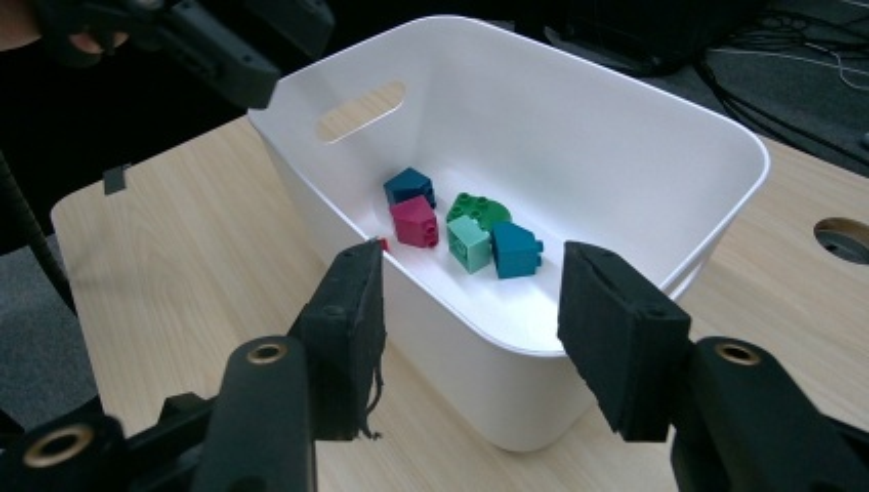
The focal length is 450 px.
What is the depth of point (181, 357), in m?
0.334
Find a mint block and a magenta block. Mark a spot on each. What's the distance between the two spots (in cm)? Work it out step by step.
Mint block: at (468, 244), depth ≈ 33.4 cm
Magenta block: at (417, 218), depth ≈ 35.6 cm
Difference across the image ≈ 4.4 cm
Depth difference = 35.6 - 33.4 = 2.2 cm
Straight-line distance = √(difference across the image² + depth difference²) = √(4.4² + 2.2²) = 4.9 cm
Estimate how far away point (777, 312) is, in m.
0.316
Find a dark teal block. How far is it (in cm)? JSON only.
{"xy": [410, 185], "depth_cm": 37.9}
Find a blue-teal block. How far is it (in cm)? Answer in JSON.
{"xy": [513, 247], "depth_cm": 32.7}
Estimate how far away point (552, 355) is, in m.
0.157
